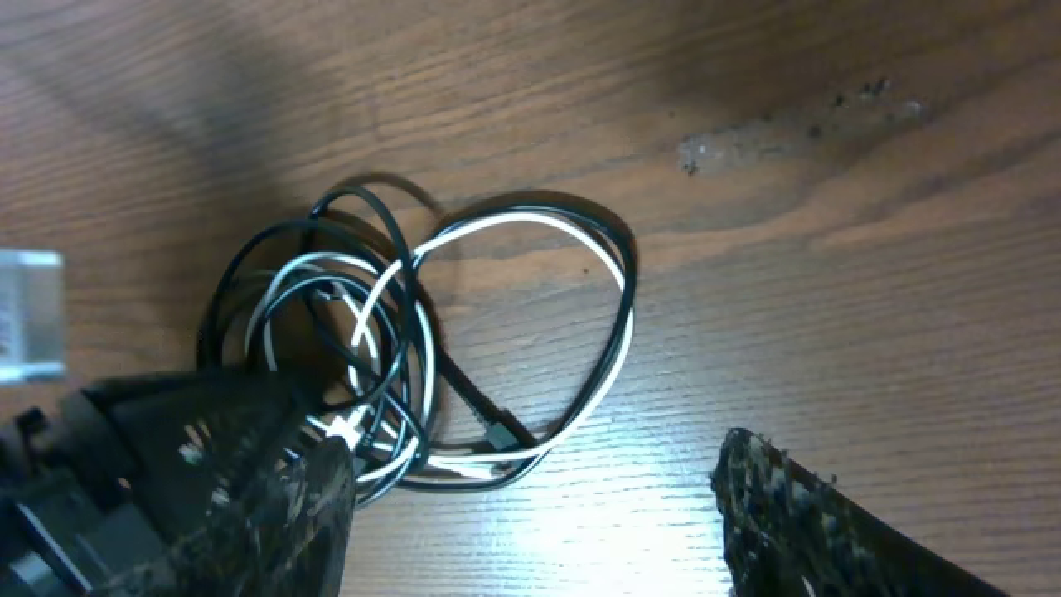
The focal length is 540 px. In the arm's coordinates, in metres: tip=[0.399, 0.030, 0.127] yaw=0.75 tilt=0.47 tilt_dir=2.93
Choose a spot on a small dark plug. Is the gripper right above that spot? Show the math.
Small dark plug: at (496, 435)
Going straight down, the gripper lands at: (617, 366)
Offset right in the image ≈ -0.053 m
Offset up in the image ≈ -0.034 m
Image right, in the arm's axes = (cos(yaw), sin(yaw)) = (cos(0.75), sin(0.75)) = (0.732, 0.682)
Image up, in the arm's axes = (-sin(yaw), cos(yaw)) = (-0.682, 0.732)
Move = offset right × image right + offset up × image up = -0.053 × (0.732, 0.682) + (-0.034) × (-0.682, 0.732) = (-0.016, -0.061) m
New position = tip + move = (0.399, 0.030) + (-0.016, -0.061) = (0.383, -0.031) m
Length of the move = √((-0.016)² + (-0.061)²) = 0.063 m
Lined up (within 0.02 m)? 0.063 ≥ 0.02, so no
